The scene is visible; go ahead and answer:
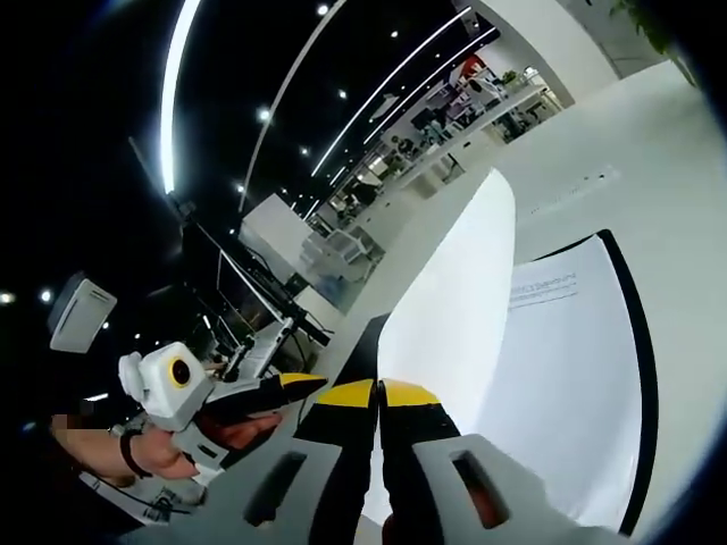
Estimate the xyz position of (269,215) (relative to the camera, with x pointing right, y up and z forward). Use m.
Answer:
(-2.082, 1.271, 4.442)

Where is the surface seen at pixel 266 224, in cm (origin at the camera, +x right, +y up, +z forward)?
(-209.0, 105.5, 432.6)

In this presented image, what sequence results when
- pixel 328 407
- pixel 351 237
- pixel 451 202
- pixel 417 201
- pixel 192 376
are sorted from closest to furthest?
pixel 328 407, pixel 192 376, pixel 451 202, pixel 417 201, pixel 351 237

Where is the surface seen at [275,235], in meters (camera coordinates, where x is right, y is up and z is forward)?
(-1.870, 0.814, 4.320)

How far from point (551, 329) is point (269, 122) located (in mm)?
3532

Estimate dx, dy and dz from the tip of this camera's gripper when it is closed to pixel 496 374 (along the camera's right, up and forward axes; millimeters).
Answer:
(118, -33, 74)

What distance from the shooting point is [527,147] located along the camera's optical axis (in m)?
0.558

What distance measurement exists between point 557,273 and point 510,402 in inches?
6.17

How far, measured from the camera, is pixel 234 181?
333.1 cm

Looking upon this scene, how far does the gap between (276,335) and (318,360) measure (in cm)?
14.0

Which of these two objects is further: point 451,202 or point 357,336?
point 451,202

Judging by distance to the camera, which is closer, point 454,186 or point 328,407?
point 328,407

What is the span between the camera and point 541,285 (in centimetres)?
22.7

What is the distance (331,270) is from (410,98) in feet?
14.125

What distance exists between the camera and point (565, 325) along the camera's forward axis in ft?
0.555

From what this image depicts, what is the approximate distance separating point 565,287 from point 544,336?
6.3 cm

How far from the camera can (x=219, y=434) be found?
0.532ft

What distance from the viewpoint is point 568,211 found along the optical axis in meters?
0.264

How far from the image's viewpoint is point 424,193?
9.393 feet

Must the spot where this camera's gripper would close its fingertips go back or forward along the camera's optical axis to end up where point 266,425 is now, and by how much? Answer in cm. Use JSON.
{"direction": "forward", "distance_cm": 7.0}

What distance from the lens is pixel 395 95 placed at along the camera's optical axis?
4.389 meters

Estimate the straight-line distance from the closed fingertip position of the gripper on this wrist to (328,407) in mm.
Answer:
51

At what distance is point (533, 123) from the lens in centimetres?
264.9

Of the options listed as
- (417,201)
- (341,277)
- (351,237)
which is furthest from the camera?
(341,277)

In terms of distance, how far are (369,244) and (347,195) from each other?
7.099 feet

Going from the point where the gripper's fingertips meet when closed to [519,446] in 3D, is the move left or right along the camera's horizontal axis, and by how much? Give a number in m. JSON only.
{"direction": "right", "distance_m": 0.110}
